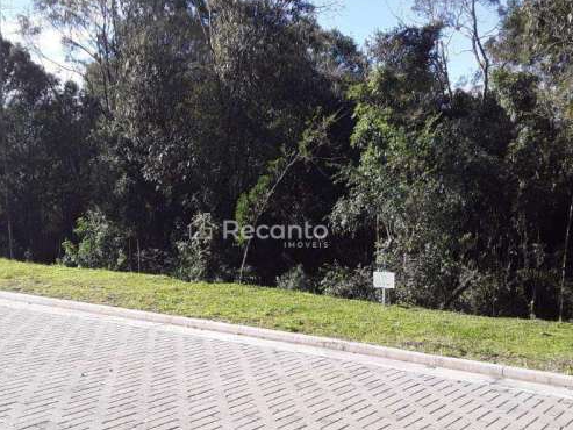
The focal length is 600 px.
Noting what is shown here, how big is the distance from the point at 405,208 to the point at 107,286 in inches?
264

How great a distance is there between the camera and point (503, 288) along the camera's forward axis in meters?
15.0

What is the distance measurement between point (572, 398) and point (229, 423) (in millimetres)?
3465

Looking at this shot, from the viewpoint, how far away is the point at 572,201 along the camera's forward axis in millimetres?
15811

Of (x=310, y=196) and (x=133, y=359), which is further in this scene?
(x=310, y=196)

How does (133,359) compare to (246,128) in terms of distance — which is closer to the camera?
(133,359)

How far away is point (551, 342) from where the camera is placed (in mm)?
8399

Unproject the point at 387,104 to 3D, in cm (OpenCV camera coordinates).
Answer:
(248, -272, 1496)

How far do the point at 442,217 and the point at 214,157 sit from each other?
6.57 metres

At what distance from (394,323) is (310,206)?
8.11 metres

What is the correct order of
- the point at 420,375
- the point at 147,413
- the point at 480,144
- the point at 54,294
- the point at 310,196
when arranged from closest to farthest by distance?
1. the point at 147,413
2. the point at 420,375
3. the point at 54,294
4. the point at 480,144
5. the point at 310,196

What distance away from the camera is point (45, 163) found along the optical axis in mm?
24810

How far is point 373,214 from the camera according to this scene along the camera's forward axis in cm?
1417

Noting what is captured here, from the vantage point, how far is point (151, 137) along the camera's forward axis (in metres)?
17.3

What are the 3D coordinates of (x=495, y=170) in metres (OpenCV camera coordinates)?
(4.81, -1.03, 14.12)

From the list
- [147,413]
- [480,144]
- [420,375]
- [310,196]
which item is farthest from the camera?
[310,196]

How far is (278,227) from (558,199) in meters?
7.46

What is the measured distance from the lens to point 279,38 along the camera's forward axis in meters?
15.8

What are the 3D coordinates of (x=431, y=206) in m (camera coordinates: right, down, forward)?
(3.22, -0.19, 13.52)

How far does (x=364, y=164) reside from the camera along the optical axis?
1417 cm

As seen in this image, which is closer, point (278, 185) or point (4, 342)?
point (4, 342)

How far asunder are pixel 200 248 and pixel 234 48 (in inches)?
213

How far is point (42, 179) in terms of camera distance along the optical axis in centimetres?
2491
